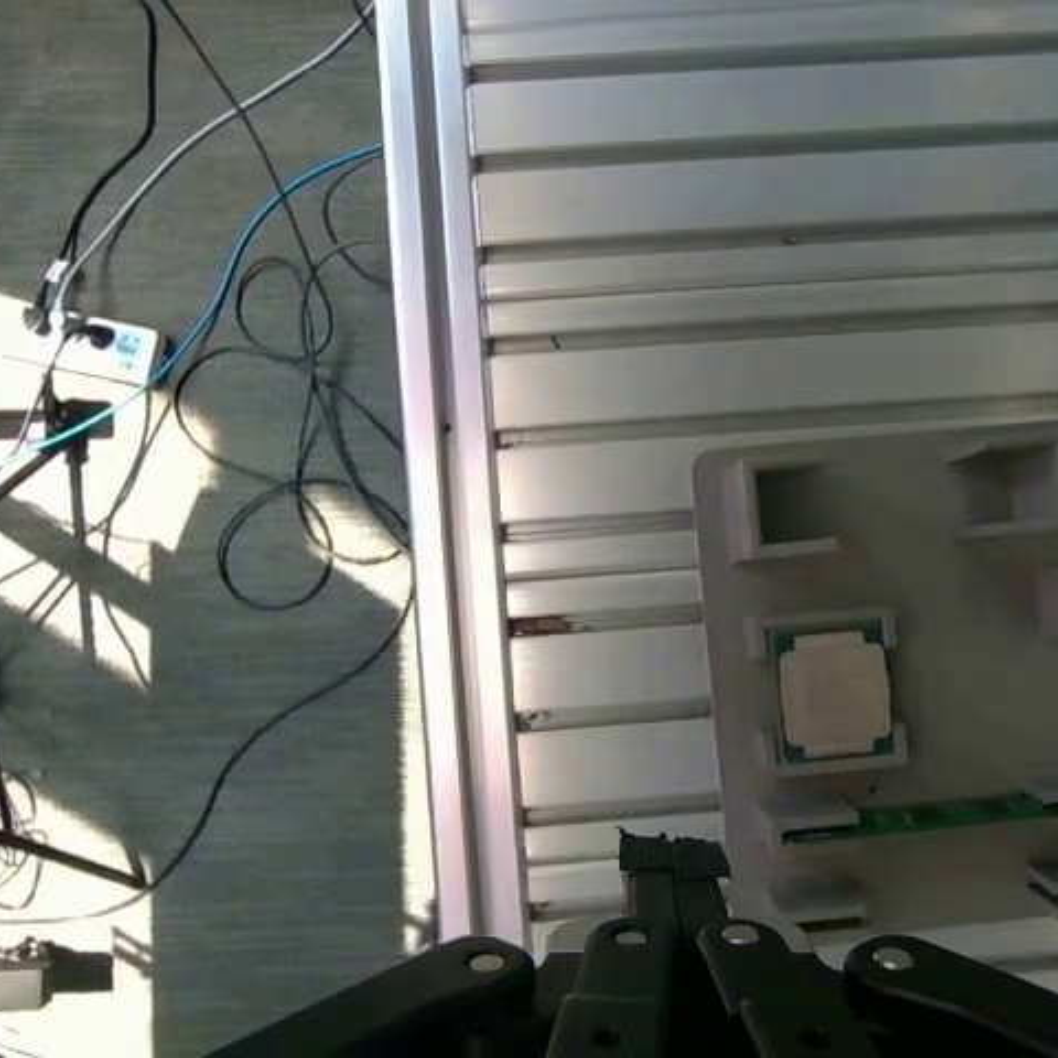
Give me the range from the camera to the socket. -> The range from the camera to the socket is 116.9 cm.
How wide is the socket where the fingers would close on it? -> From the image, the width of the socket is estimated at 7.7 cm.
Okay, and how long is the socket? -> The maximum extent of the socket is roughly 17.9 cm.
